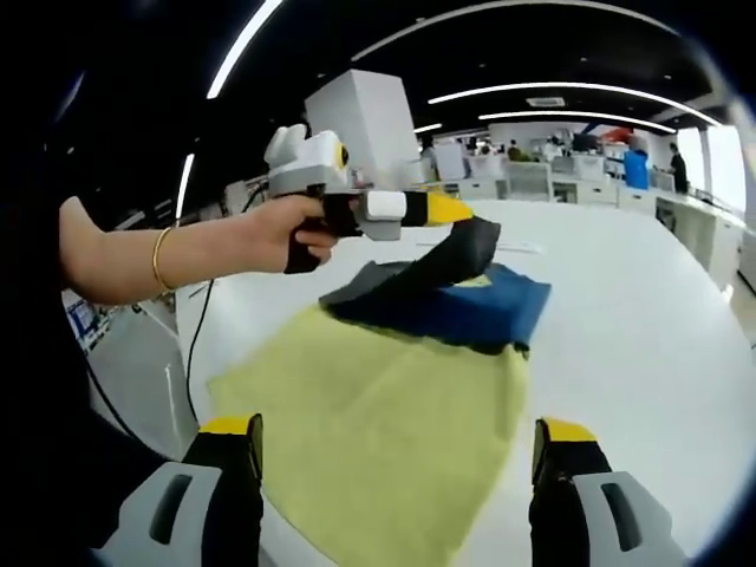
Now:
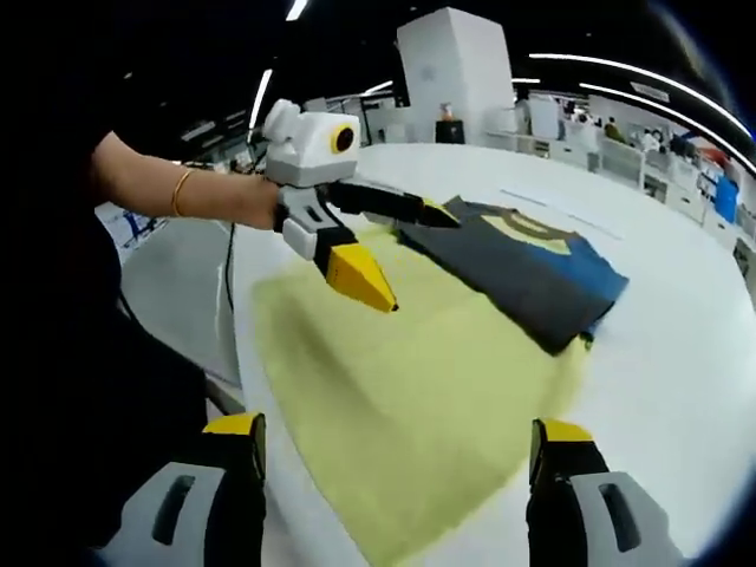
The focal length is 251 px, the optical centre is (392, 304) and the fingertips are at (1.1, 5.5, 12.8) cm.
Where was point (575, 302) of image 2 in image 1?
[506, 322]
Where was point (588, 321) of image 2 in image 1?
[522, 335]
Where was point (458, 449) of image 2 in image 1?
[434, 478]
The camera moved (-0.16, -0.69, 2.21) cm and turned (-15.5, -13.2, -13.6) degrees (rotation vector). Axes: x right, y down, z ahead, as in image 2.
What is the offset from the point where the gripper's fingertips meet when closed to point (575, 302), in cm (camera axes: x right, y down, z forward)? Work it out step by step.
Match in image 1: (506, 322)
Lens distortion: too large to triangulate
Estimated depth: about 20.2 cm
Right of the camera: about 18.3 cm
Down from the camera: about -0.2 cm
Offset = (right, down, depth) - fingertips = (18.3, -0.2, 20.2) - (1.1, 5.5, 12.8) = (17.2, -5.7, 7.4) cm
Between the fingers? no
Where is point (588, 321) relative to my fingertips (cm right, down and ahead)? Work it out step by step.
Match in image 1: (522, 335)
Lens distortion: too large to triangulate
Estimated depth: about 17.5 cm
Right of the camera: about 17.6 cm
Down from the camera: about 1.5 cm
Offset = (right, down, depth) - fingertips = (17.6, 1.5, 17.5) - (1.1, 5.5, 12.8) = (16.5, -4.0, 4.7) cm
Between the fingers? no
